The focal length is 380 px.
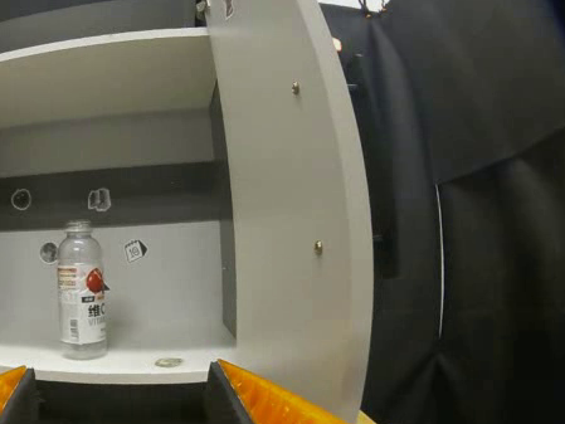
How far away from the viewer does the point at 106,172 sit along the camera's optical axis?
0.674 m

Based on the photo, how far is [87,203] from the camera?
0.658m

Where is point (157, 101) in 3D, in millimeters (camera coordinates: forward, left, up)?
(654, 215, 236)

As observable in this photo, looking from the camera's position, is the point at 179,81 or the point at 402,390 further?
the point at 402,390

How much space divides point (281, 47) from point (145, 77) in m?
0.413

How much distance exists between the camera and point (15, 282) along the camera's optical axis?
60.5 cm

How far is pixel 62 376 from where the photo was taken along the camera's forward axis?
0.350 m

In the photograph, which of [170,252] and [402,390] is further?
[402,390]

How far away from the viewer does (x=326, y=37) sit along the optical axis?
0.174 meters

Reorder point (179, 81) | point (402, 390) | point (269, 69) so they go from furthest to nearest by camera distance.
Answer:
point (402, 390) > point (179, 81) > point (269, 69)

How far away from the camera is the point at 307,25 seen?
17.4 cm

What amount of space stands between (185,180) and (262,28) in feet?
1.639

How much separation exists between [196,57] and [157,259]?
0.416 m

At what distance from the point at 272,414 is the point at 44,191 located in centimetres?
71.5

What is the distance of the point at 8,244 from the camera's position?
0.610 metres

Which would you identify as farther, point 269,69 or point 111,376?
point 111,376

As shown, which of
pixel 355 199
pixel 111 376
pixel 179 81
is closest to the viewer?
pixel 355 199

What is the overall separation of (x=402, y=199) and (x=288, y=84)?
98.2cm

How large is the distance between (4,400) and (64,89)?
60.0 cm

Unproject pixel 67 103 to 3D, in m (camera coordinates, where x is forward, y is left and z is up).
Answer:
(0.585, 0.368, 0.234)

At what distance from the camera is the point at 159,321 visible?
65.9 cm

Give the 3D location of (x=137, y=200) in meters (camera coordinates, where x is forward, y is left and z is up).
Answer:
(0.680, 0.271, 0.025)

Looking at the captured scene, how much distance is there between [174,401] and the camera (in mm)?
625
